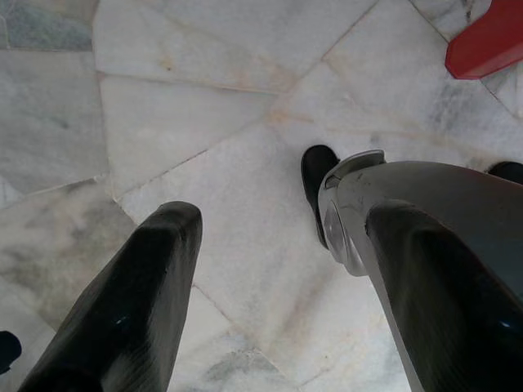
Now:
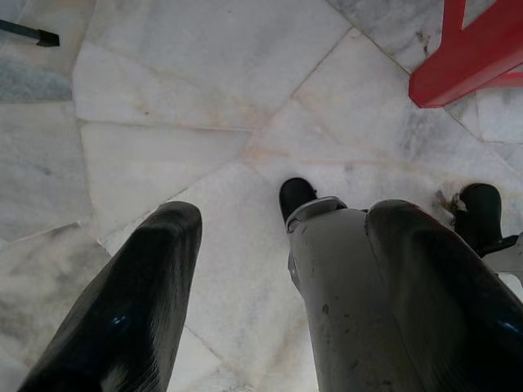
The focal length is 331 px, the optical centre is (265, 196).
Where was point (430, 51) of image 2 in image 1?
[473, 18]
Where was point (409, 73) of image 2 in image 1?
[447, 40]
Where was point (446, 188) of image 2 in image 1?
[474, 165]
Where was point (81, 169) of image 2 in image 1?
[99, 124]
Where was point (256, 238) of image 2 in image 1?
[274, 204]
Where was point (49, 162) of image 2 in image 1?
[66, 115]
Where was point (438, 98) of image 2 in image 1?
[475, 69]
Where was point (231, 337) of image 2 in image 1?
[243, 302]
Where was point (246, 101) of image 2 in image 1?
[273, 62]
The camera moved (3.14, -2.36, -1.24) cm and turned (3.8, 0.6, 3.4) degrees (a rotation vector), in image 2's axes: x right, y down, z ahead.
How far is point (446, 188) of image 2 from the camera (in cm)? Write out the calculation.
Same point in image 1: (474, 165)
Lens distortion: small
With the camera's turn undone = (474, 165) rotated by (-3.8, -0.6, -3.4) degrees = (467, 175)
Disparity in x = 467 − 446 = 21 px
Pixels from centre = 467 − 265 = 202 px
Depth = (focal length × move right − pixels from centre × move ahead) ÷ disparity = (331 × 3.14 − 202 × (-1.24)) ÷ 21 = (1039.34 − (-250.48)) ÷ 21 = 1289.82 ÷ 21 = 61.4 cm
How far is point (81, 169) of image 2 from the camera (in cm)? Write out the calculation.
Same point in image 1: (99, 124)
Lens distortion: small
With the camera's turn undone = (99, 124) rotated by (-3.8, -0.6, -3.4) degrees = (93, 156)
Disparity in y = 156 − 169 = -13 px
Pixels from centre = 156 − 196 = -40 px
Depth = (focal length × move down − pixels from centre × move ahead) ÷ disparity = (331 × (-2.36) − (-40) × (-1.24)) ÷ (-13) = (-781.16 − 49.6) ÷ (-13) = -830.76 ÷ (-13) = 63.9 cm
